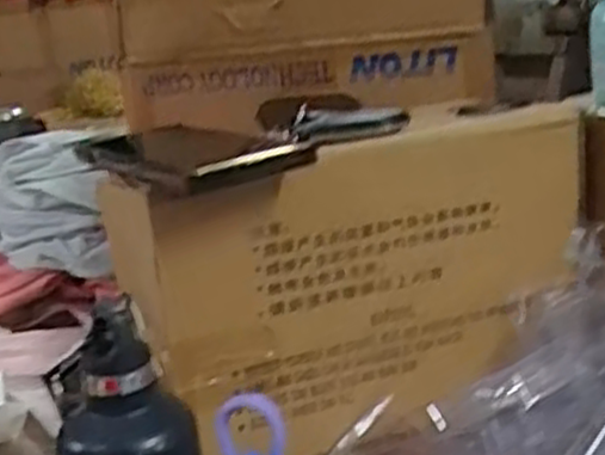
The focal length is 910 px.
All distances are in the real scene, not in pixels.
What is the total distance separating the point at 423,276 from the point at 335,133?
0.337 feet

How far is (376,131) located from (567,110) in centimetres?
12.6

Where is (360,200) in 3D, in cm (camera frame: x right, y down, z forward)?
(3.4, -1.6, 53.7)

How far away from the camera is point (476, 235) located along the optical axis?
22.34 inches

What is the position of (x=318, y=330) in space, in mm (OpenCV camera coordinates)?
(9, 61, 544)

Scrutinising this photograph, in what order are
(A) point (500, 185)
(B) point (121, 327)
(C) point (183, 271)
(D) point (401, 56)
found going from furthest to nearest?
(D) point (401, 56)
(A) point (500, 185)
(C) point (183, 271)
(B) point (121, 327)

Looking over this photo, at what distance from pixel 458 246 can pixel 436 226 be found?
0.84 inches

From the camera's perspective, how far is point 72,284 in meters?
0.648

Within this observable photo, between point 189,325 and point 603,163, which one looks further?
point 603,163

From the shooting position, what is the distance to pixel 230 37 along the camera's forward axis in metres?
0.811

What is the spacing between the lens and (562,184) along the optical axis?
1.870 feet

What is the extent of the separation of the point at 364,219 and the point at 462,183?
0.214ft

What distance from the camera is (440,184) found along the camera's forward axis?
552 millimetres

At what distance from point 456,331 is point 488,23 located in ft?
0.998

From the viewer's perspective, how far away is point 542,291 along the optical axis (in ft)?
1.908

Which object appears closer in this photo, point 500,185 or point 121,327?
point 121,327

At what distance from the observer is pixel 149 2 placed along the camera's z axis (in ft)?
2.685

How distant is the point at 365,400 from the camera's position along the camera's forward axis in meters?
0.564

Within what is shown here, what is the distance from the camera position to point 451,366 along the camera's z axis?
581 millimetres

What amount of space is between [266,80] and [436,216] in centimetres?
29.0

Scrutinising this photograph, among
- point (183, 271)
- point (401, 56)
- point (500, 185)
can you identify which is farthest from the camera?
point (401, 56)

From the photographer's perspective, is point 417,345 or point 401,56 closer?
point 417,345

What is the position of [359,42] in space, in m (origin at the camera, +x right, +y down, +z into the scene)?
(0.048, -0.156, 0.780)
